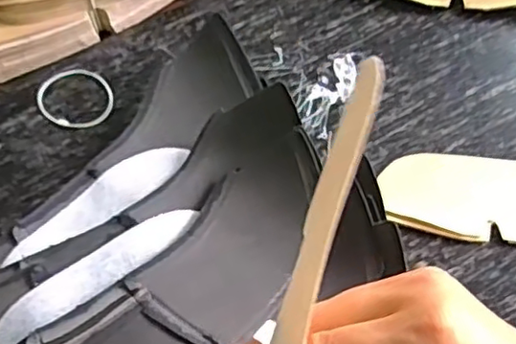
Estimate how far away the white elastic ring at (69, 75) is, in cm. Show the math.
Endpoints: (35, 99), (114, 99)
True size ≈ 5.9 cm
Size in the image = 114 - 35 = 79 px
Focal length ≈ 640 px
Distance from the camera = focal length × true size / size in the image = 640 × 5.9 / 79 = 47.8 cm
